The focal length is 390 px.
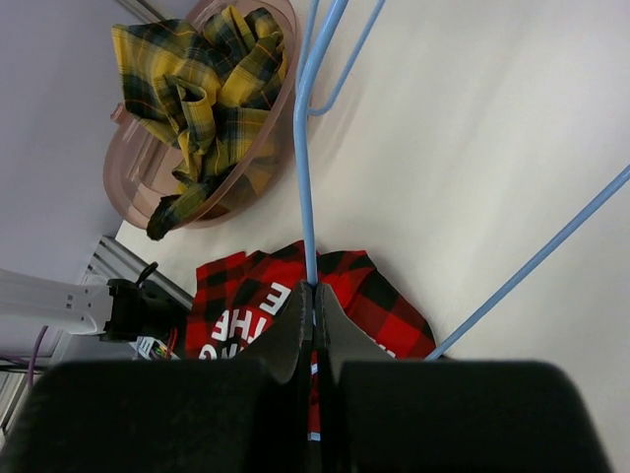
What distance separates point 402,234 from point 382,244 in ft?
0.094

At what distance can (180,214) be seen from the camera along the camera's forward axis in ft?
1.701

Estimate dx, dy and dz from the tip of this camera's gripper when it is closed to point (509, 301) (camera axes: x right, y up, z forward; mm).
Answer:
(202, -44, 254)

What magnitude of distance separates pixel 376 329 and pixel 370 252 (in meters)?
0.107

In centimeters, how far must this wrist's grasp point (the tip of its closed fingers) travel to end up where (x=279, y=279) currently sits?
31.7

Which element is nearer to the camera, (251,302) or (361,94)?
(251,302)

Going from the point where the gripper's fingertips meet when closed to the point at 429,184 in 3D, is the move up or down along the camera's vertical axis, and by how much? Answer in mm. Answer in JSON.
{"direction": "up", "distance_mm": 89}

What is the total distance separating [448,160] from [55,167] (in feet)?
2.250

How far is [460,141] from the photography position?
475mm

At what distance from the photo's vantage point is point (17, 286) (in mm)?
422

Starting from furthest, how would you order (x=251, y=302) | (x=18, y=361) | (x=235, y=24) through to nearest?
(x=18, y=361) → (x=235, y=24) → (x=251, y=302)

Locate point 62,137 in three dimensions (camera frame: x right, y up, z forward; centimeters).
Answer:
(-46.5, 18.7, 69.2)

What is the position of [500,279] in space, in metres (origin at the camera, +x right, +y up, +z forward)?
(0.195, -0.041, 0.413)

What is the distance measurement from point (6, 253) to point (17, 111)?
259 millimetres

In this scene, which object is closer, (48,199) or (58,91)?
(58,91)

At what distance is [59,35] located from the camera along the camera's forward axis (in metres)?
0.630

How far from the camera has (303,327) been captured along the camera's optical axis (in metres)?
0.100

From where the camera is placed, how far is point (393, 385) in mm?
33

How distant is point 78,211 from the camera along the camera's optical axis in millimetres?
767

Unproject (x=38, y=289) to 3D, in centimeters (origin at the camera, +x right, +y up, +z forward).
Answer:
(-32.5, -5.6, 44.2)

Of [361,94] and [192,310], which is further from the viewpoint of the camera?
[192,310]

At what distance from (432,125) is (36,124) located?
65.3 cm

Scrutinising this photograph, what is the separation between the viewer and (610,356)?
0.349 metres

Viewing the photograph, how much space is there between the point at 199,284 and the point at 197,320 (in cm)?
6.0

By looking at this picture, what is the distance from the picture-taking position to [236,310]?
0.462 m

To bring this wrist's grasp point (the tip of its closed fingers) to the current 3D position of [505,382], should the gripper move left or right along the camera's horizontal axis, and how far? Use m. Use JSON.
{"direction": "right", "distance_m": 0.018}

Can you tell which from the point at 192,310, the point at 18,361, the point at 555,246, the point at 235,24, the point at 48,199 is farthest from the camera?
the point at 18,361
